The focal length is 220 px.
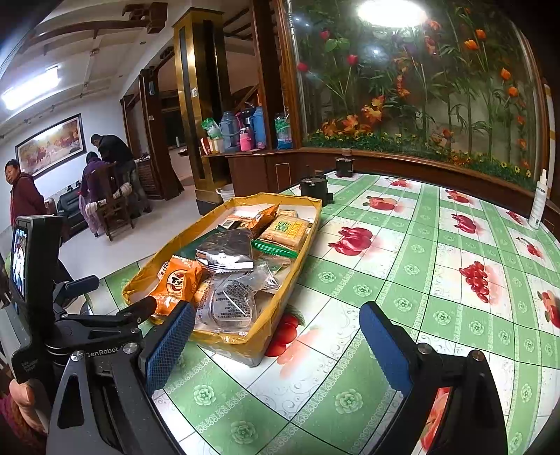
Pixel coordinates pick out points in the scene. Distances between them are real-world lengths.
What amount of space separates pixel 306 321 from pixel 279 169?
1.504 m

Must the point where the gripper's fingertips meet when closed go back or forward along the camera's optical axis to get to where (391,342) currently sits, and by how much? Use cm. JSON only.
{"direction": "back", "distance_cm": 5.7}

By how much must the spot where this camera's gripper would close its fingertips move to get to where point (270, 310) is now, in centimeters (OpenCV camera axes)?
(-0.6, 2.0, 4.0)

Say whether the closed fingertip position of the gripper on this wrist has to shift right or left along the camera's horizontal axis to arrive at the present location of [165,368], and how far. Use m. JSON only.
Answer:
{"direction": "left", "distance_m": 0.047}

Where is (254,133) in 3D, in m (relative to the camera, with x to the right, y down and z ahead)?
(-0.186, -0.899, 1.635)

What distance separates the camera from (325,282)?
0.846 ft

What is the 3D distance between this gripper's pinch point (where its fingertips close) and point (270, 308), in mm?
46

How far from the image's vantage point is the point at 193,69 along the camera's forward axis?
61.01 inches

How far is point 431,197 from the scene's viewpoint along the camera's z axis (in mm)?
461

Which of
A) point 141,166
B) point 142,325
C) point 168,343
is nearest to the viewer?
point 168,343

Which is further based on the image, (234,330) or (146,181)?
(146,181)

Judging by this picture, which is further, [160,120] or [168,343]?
[160,120]

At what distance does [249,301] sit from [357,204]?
36.5 centimetres

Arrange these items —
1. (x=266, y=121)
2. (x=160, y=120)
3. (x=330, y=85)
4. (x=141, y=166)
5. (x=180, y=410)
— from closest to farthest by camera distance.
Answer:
1. (x=180, y=410)
2. (x=330, y=85)
3. (x=266, y=121)
4. (x=160, y=120)
5. (x=141, y=166)

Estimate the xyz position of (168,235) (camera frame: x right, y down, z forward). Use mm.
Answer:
(-1215, -71, 2216)

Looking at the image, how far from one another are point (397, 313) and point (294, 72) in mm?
1646

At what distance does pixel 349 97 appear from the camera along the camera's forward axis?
44.31 inches

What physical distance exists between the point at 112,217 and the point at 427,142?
3.640m

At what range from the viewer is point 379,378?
0.463 feet

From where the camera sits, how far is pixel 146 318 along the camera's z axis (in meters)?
0.161

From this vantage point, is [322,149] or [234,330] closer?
[234,330]

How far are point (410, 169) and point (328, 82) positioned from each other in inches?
31.51

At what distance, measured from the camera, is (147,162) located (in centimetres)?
324.8

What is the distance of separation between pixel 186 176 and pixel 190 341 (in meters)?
4.321

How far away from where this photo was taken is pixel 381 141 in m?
1.163

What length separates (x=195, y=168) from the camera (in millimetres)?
2243

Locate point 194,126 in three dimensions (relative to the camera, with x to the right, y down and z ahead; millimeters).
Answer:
(-876, -1224, 1931)
